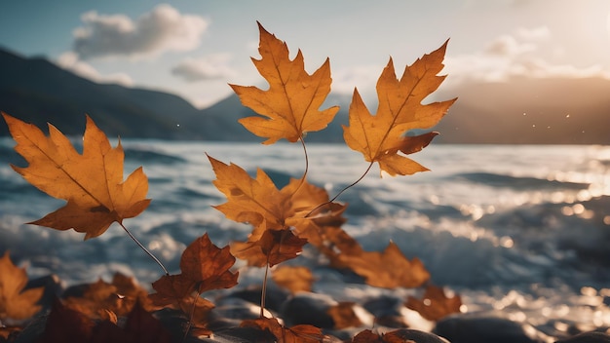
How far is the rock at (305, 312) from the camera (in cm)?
138.9
